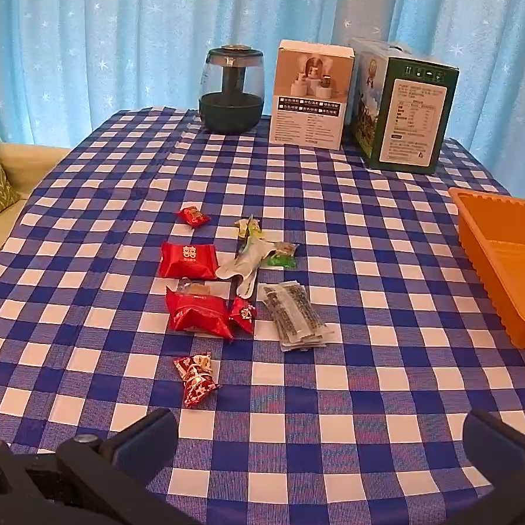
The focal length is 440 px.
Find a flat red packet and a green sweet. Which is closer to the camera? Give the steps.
Flat red packet: pixel (188, 261), depth ≈ 44.5 cm
Green sweet: pixel (282, 256), depth ≈ 49.5 cm
Compare the depths: 44.5 < 49.5
Answer: flat red packet
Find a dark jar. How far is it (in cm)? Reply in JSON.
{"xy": [231, 88], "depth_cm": 75.7}
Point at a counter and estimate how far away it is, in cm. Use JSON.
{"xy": [391, 263], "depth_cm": 53.2}
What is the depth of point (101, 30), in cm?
91.2
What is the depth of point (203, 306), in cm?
38.7
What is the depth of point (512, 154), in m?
1.003
